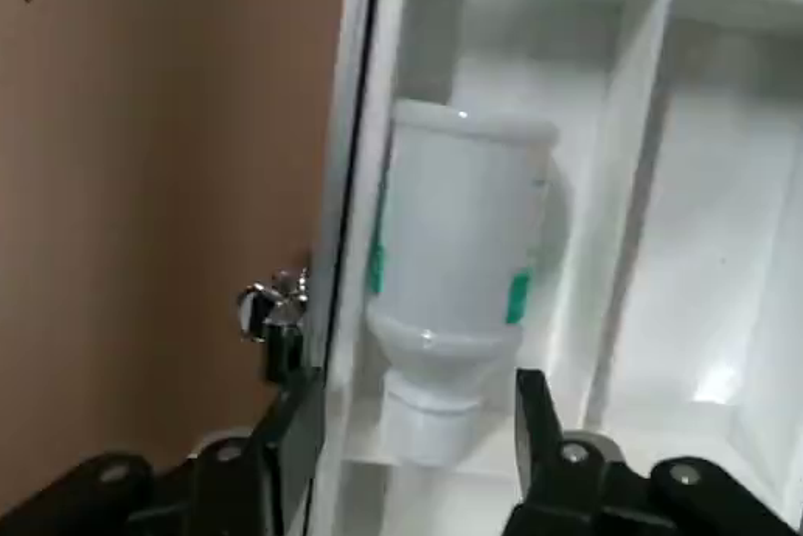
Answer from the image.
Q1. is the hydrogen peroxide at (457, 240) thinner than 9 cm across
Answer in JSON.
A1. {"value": true}

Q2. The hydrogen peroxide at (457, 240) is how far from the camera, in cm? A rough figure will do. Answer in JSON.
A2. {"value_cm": 15}

